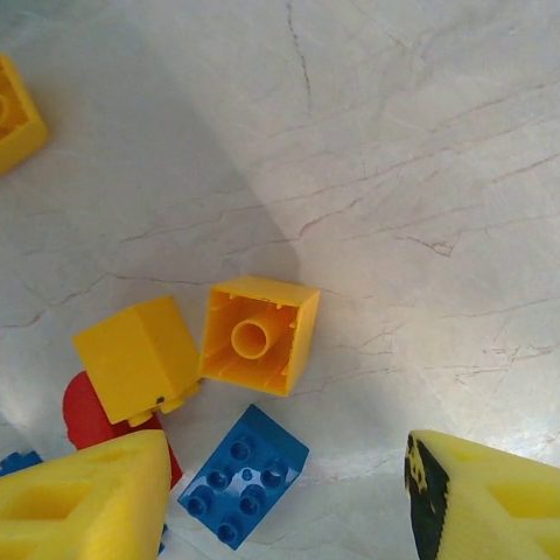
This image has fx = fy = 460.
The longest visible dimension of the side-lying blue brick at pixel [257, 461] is 5.1 centimeters.
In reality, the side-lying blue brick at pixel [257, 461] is 3.0 centimeters wide.
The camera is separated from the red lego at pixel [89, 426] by 18.2 centimeters.
